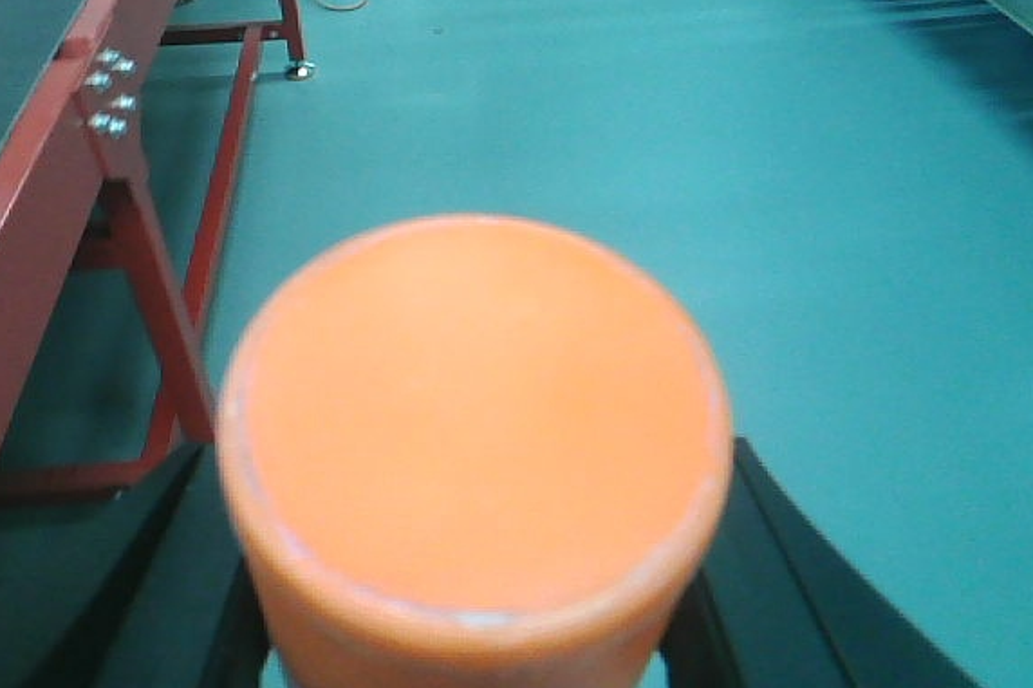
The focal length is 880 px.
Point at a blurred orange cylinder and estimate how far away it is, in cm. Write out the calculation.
Pixel: (479, 412)
Edges: (219, 465), (730, 465)
Apparent size = 730 - 219 = 511 px
True size ≈ 4.8 cm
Distance = focal length × true size / apparent size = 880 × 4.8 / 511 = 8.3 cm
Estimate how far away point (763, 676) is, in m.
0.08
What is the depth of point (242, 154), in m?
2.02
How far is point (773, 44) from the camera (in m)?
2.28
